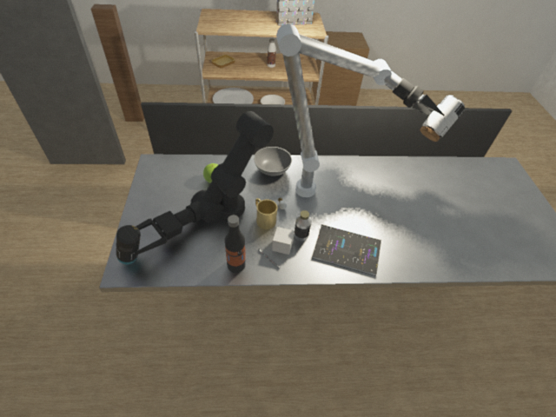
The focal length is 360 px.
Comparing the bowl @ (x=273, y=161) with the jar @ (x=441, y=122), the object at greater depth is the bowl.
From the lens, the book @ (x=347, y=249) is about 1.2 metres away.
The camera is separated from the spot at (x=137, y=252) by 1.1 metres.
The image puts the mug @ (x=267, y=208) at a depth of 1.3 metres.
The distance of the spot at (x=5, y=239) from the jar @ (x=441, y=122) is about 2.4 metres.
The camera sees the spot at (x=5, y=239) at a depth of 2.2 metres.
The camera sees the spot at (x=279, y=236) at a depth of 1.2 metres.
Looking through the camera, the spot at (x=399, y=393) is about 1.7 metres away.
